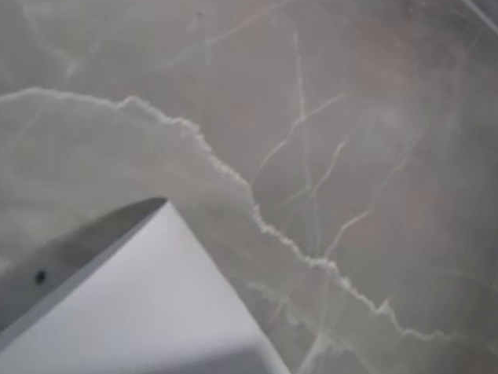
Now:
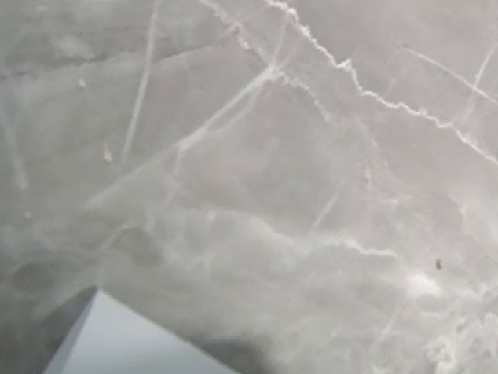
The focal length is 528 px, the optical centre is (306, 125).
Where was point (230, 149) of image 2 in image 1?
out of view
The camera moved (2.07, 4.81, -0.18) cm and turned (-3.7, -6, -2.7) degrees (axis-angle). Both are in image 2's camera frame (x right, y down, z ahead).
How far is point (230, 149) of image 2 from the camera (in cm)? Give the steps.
In image 1: out of view, so can't triangulate
Estimated depth: about 10.8 cm
